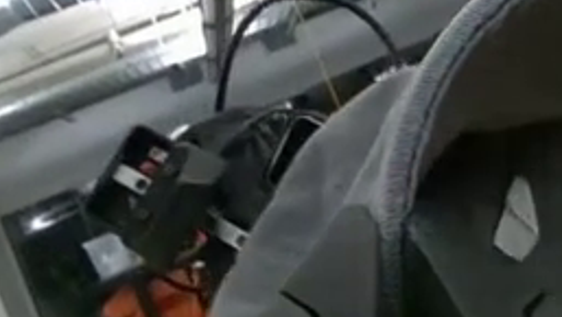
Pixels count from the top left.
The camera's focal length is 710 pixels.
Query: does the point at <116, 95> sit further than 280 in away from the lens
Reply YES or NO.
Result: NO
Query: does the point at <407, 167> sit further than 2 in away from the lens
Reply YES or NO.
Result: YES
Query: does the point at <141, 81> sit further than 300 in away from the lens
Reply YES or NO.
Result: NO
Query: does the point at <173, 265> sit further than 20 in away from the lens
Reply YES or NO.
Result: NO
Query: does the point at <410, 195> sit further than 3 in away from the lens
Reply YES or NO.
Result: YES
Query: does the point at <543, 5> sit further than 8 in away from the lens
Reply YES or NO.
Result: NO
